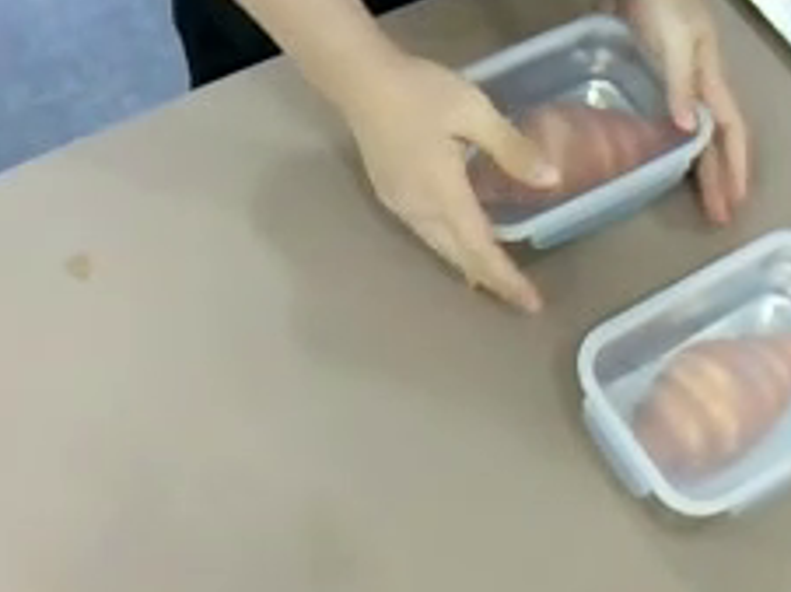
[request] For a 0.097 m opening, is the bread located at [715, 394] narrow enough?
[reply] Yep
